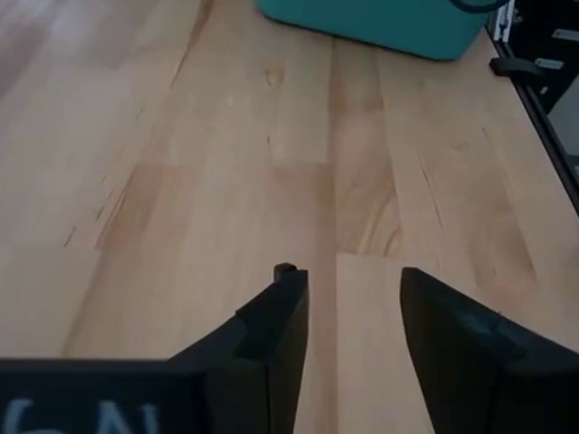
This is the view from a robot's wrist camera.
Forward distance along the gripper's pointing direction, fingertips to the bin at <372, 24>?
Along where the gripper points, the separation between its tips and the bin at <372, 24> is 356mm.

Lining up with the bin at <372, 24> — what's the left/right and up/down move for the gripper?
Relative to where the gripper currently aims, the bin at <372, 24> lies 38mm to the right and 111mm up.

